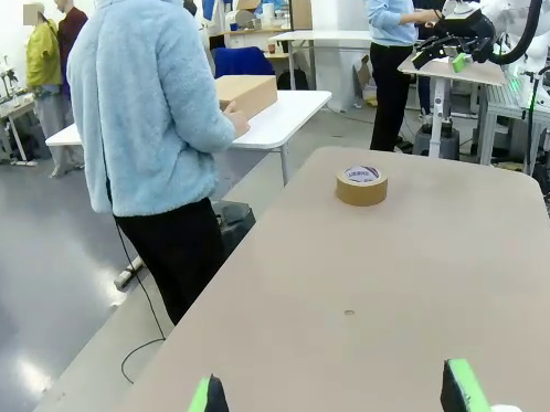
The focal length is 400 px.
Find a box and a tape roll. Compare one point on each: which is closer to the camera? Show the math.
Box: pixel (254, 92), depth ≈ 130.8 cm
Tape roll: pixel (362, 186), depth ≈ 79.5 cm
Compare the depths: 79.5 < 130.8
Answer: tape roll
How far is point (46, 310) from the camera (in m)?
1.867
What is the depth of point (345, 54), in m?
3.508
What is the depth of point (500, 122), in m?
2.990
